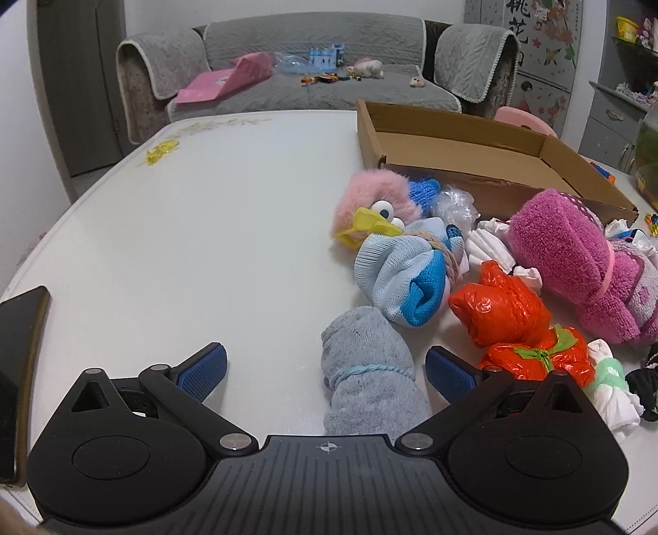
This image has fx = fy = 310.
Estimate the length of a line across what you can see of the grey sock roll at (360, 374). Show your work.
Real size ≈ 3.9 cm
Edges: (325, 376), (414, 372)
Apparent size = √((414 − 325)² + (376 − 372)²) = 89 px
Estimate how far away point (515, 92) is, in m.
1.039
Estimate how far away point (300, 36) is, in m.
1.188
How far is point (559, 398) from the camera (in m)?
0.074
